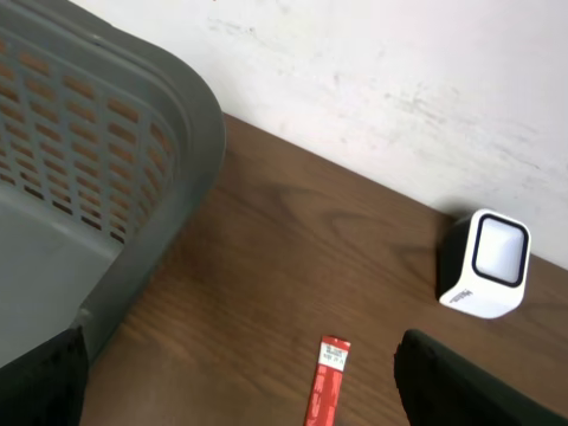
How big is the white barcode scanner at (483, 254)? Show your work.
Actual size ≈ 14.0 cm
Endpoints: (475, 315), (490, 211)
Apparent size = √((490 − 475)² + (315 − 211)²) = 105 px
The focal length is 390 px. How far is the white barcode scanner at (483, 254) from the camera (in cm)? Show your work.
Distance = focal length × actual size / apparent size = 390 × 14.0 / 105 = 52.0 cm
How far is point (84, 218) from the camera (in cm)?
41.4
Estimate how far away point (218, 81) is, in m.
0.56
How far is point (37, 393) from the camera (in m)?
0.07
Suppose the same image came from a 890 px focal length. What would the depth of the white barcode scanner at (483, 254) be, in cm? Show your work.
Distance = focal length × actual size / apparent size = 890 × 14.0 / 105 = 118.7 cm
